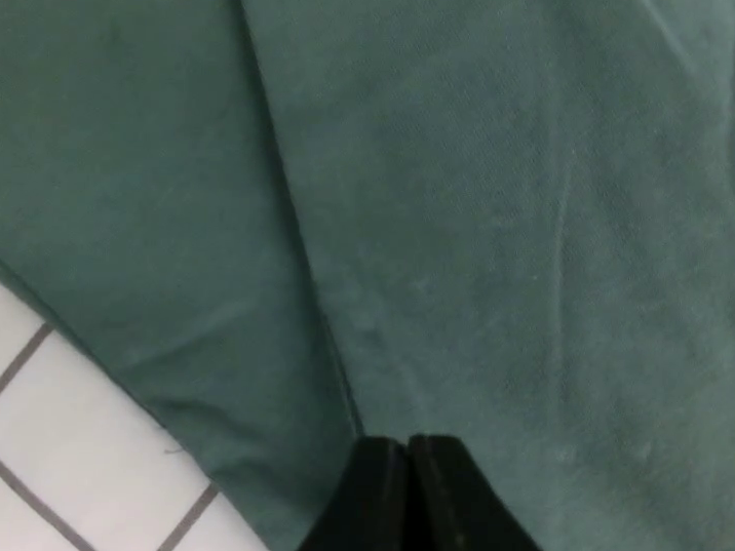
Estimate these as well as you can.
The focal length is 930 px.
Is the spot at pixel <267, 268> more remote from the camera than the spot at pixel <366, 532>? Write 1 for yes and 0 for no. 1
Is the spot at pixel <120, 273> nearer than 0.3 meters to the camera or not? Write 1 for yes and 0 for no. 1
how far away is the spot at pixel <78, 236> from the camera in this shot
Give it in meters. Roughly is fine. Around 0.19 meters
I want to know how far the spot at pixel <705, 480> is from the camera. Give it in meters. Roughly is fine. Around 0.17 meters
From this vantage point, how far off is the spot at pixel <285, 522>? Give it in meters. Roughly is fine. Around 0.18 meters
I'd like the distance from the camera to the spot at pixel <519, 3>. Give it in meters. Roughly is fine. Around 0.19 meters
Q: distance between the spot at pixel <366, 532> and the spot at pixel <705, 480>? Give it in meters. Roughly is fine. Around 0.10 meters
